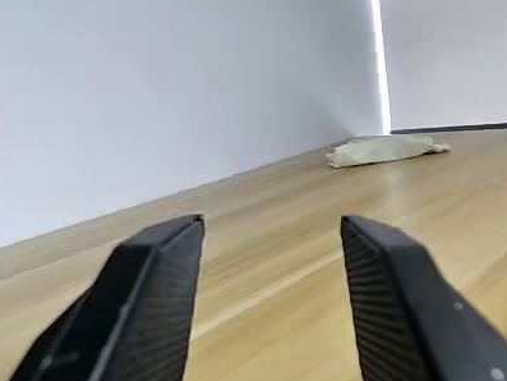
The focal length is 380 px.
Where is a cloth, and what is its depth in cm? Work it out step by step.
Position in the image: (379, 148)
Endpoints: (327, 155), (434, 142)
Apparent size = √((434 - 327)² + (155 - 142)²) = 108 px
True size ≈ 20.4 cm
Distance = focal length · true size / apparent size = 380 · 20.4 / 108 = 71.8 cm
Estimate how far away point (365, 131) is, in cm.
100.9
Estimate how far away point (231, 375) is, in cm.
21.7
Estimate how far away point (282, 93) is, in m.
0.836
